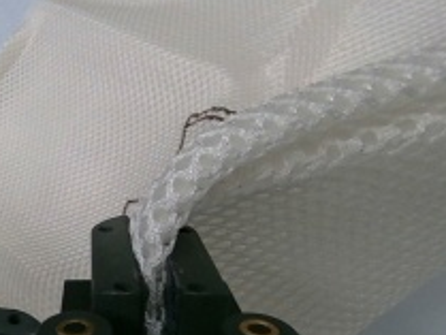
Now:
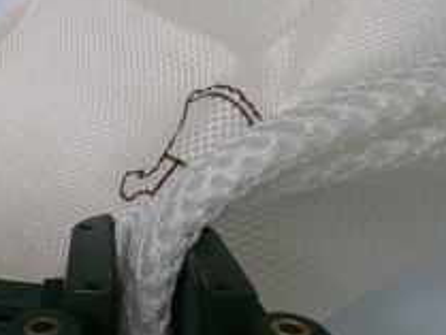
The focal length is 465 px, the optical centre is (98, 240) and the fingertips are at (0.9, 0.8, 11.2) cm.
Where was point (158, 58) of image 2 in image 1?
[154, 85]
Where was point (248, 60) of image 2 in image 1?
[244, 81]
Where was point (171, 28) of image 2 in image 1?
[165, 55]
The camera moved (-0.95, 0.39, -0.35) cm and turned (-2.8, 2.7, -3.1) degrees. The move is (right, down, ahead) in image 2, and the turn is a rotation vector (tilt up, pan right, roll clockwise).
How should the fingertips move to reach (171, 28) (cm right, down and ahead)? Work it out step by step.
In image 1: (165, 55)
Lens distortion: small, but there's too little parallax to triangulate reliably
Depth ≈ 25.5 cm
Right of the camera = (x - centre x) · depth / focal length = (171 - 98) · 25.5 / 465 = 4.0 cm
Down from the camera = (y - centre y) · depth / focal length = (28 - 240) · 25.5 / 465 = -11.6 cm
From the fingertips = (right, down, depth) - fingertips = (4.0, -11.6, 25.5) - (0.9, 0.8, 11.2) = (3.1, -12.4, 14.3) cm
Would the fingertips close on that exact spot? no
